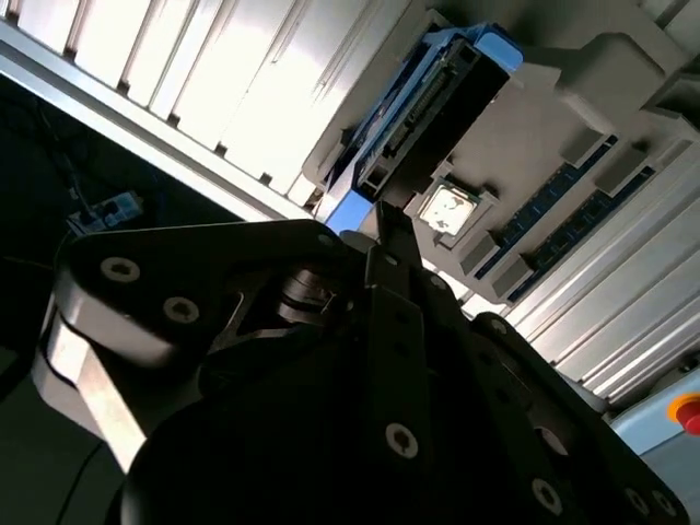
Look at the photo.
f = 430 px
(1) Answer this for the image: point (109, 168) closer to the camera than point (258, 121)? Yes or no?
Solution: No
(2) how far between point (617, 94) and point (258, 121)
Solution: About 23.2 cm
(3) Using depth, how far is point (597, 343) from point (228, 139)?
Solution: About 37.3 cm
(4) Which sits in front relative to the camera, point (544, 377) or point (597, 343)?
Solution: Point (544, 377)
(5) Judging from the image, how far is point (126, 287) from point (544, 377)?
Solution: About 9.5 cm
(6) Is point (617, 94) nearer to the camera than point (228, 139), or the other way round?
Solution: Point (617, 94)
